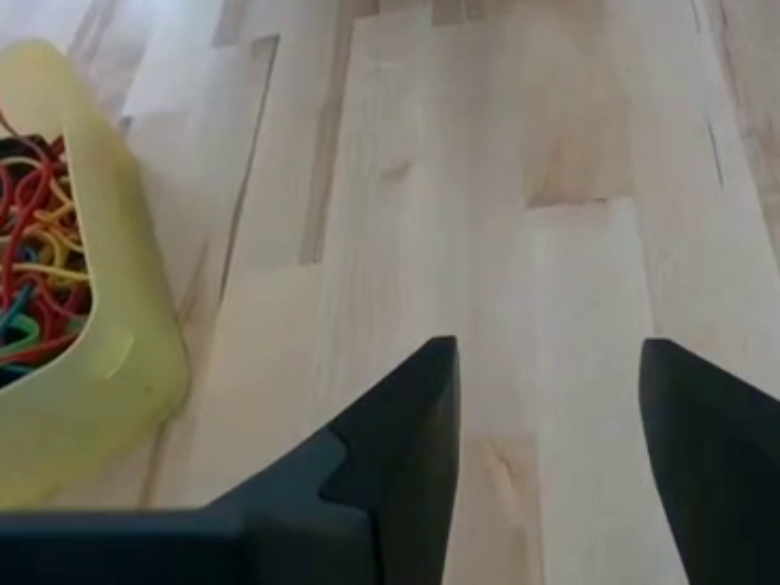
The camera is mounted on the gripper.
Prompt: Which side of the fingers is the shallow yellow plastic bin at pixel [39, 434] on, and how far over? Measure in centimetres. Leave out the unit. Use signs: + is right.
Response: -16

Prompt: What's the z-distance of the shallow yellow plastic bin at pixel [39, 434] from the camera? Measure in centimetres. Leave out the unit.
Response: 23

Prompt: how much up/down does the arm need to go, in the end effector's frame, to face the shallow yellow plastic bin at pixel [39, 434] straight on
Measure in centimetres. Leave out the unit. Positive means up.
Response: -8

